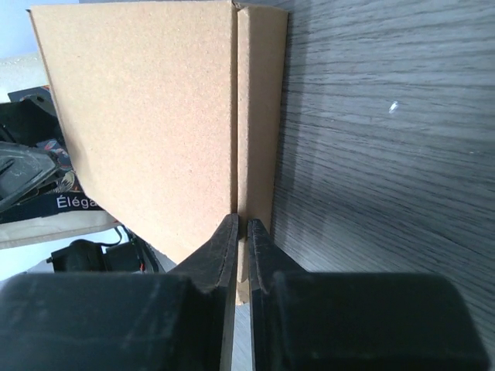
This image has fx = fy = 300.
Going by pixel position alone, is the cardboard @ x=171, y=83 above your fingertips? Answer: Yep
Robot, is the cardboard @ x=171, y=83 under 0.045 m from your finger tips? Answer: Nope
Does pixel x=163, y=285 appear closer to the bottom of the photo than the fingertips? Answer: Yep
